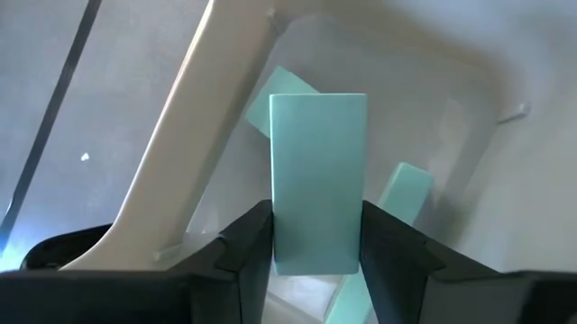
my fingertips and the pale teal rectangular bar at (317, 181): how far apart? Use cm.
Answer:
approximately 2.1 cm
